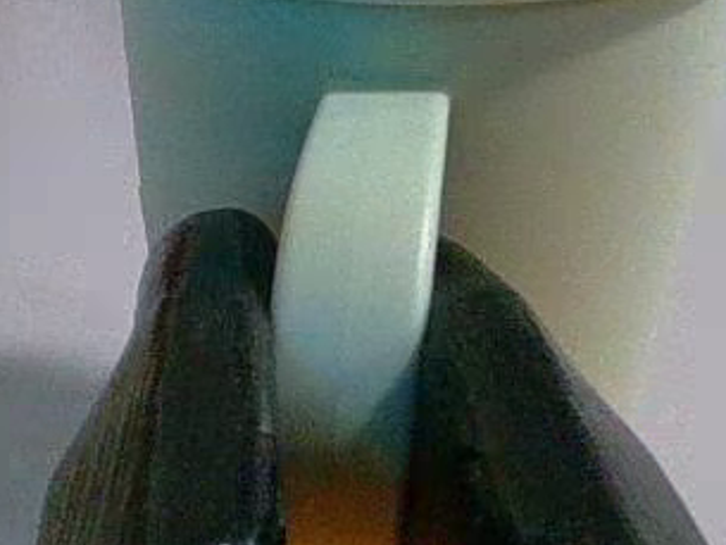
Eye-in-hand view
(1) Next, the distance between the surface at (374, 167) and the surface at (374, 258). (Unit: centimeters) Just the number.
Solution: 1.0
(2) How far off is the surface at (460, 417) from whoever took this picture in centimeters? Just the number.
Solution: 6.7
(3) From this vantage point, how far off is the surface at (315, 462) in centimeters? Just the number.
Solution: 7.4
